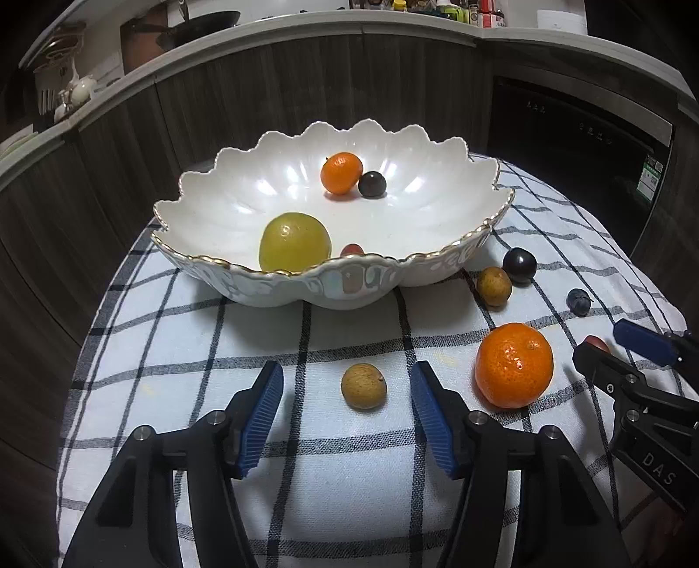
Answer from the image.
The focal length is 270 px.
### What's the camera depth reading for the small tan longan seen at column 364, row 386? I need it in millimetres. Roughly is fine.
Approx. 118 mm

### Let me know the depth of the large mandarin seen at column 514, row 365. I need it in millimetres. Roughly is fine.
Approx. 101 mm

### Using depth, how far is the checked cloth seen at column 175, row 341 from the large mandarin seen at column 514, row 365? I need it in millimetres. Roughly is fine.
Approx. 207 mm

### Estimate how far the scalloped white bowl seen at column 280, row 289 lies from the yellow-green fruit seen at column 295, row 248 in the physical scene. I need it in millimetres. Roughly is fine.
Approx. 41 mm

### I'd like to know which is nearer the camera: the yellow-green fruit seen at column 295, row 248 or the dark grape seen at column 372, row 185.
The yellow-green fruit

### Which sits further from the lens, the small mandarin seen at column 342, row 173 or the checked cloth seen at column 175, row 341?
The small mandarin

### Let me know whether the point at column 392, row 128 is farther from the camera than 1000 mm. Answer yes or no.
No

